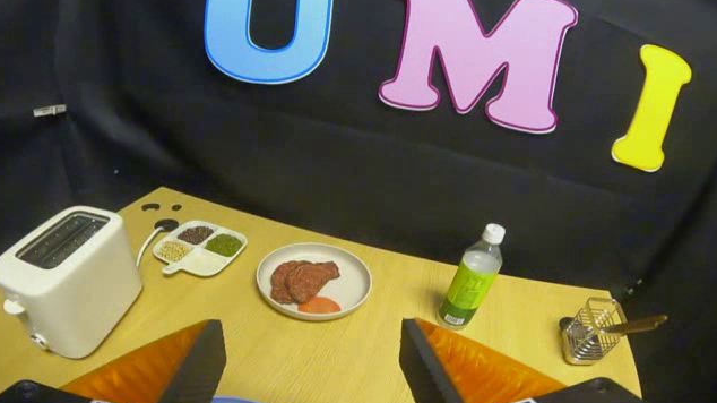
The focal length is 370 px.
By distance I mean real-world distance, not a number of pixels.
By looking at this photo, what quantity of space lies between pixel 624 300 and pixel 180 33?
1408 mm

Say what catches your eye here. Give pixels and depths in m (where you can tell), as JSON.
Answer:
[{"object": "green-labelled bottle", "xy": [472, 280], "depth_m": 0.540}, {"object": "wire utensil holder", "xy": [590, 331]}, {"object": "small divided white dish", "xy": [201, 247], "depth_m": 0.681}, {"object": "pale wooden tabletop", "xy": [312, 370], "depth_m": 0.477}]

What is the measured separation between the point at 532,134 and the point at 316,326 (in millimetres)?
575

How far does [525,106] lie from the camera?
65.3 cm

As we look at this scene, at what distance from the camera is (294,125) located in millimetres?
777

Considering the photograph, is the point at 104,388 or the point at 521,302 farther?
the point at 521,302

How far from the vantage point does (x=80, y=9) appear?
0.70 meters

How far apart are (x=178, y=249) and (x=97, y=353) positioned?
300mm

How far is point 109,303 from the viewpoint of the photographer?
0.43 metres

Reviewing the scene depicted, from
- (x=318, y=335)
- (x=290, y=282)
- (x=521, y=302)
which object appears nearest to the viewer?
(x=318, y=335)

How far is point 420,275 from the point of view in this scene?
73.0cm

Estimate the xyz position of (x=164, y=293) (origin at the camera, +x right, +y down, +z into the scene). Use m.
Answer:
(-0.327, 0.187, 0.557)

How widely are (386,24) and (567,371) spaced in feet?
2.61

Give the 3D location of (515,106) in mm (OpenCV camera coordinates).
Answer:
(310, -205, 658)

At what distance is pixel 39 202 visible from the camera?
2.604 feet

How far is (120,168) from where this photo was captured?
97.1 centimetres

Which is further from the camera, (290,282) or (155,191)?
(155,191)

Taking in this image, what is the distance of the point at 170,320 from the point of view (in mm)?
505
